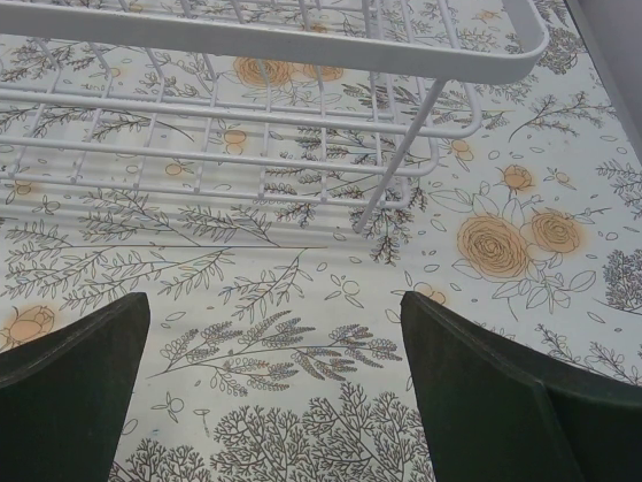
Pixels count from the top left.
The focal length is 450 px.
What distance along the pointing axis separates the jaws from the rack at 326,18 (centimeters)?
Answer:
26.2 cm.
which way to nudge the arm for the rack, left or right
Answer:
Right.
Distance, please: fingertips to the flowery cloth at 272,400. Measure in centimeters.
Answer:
6.4 cm.
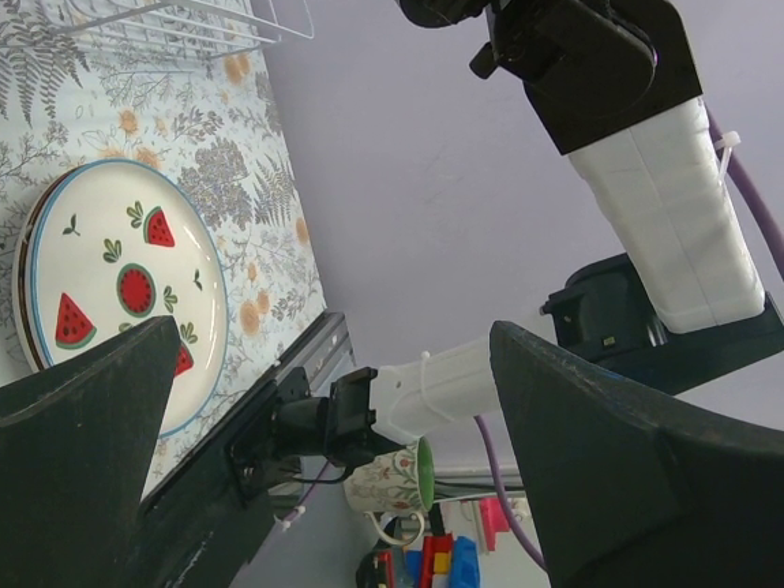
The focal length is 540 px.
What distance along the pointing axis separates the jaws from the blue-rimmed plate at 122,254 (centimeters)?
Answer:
17.5 cm.
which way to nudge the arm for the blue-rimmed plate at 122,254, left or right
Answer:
Left.
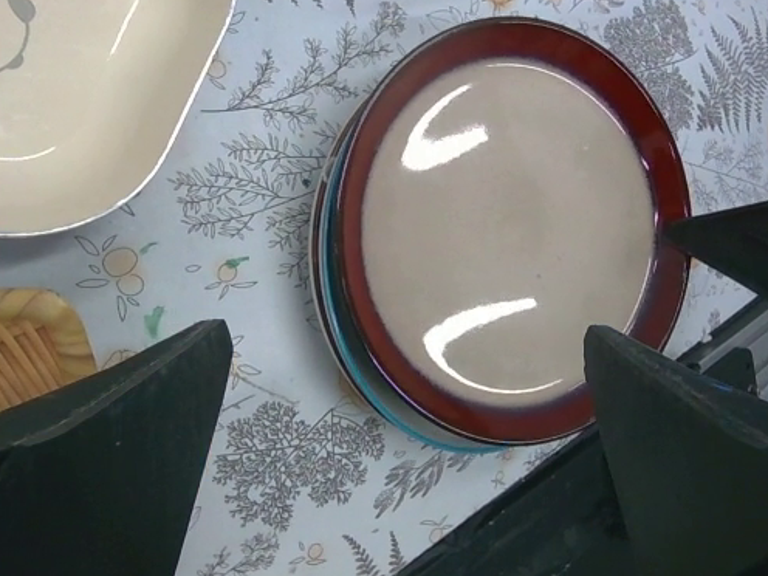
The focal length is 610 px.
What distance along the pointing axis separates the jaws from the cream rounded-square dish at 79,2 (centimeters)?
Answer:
12.3 cm.
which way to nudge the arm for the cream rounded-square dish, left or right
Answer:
Left.
